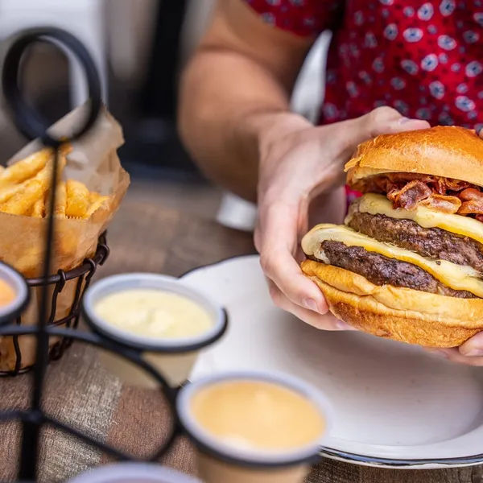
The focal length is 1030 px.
1. What depth would a depth sensor at the camera report for the dipping sauce cup at (x=254, y=427)?
I'd say 42.0 cm.
2. What depth would a depth sensor at the camera report for the beef patty at (x=386, y=269)?
I'd say 63.9 cm.
3. What depth would a depth sensor at the camera report for the point at (x=315, y=271)?
I'd say 66.6 cm.
4. What depth would a depth sensor at the camera report for the point at (x=474, y=354)?
I'd say 63.3 cm.
